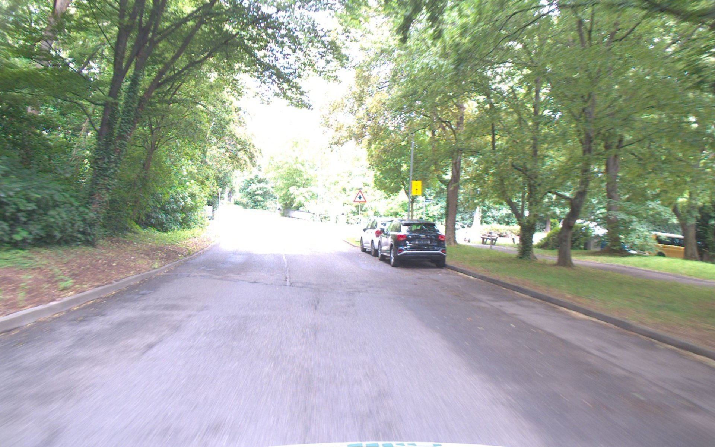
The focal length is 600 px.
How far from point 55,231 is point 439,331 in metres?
9.89

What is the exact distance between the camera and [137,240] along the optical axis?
2287 centimetres

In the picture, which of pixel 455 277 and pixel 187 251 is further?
pixel 187 251

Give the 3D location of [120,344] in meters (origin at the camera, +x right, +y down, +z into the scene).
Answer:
(-2.99, 1.45, 7.39)

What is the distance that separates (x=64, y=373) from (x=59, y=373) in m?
0.05

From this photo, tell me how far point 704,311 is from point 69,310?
10185mm

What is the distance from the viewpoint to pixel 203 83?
22684 mm

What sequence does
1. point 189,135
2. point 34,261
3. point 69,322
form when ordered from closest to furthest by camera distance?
point 69,322
point 34,261
point 189,135

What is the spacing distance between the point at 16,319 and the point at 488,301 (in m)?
7.90

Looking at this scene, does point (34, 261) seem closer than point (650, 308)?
No

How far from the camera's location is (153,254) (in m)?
19.9

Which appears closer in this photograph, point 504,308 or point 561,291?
point 504,308

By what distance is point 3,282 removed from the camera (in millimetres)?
9790

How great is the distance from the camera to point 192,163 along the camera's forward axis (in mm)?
33740

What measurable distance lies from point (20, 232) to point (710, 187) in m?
18.6

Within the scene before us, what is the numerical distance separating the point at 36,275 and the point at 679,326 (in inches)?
427

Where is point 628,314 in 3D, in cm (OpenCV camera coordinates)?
(416, 142, 943)

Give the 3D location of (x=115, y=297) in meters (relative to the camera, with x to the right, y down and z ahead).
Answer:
(-4.70, 1.40, 11.38)

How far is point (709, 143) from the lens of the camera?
15.1 metres

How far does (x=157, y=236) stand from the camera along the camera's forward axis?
25867 mm

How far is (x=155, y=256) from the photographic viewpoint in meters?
19.4

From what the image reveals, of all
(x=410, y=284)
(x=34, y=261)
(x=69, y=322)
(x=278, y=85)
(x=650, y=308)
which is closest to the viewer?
(x=69, y=322)

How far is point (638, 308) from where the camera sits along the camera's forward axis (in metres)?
10.1
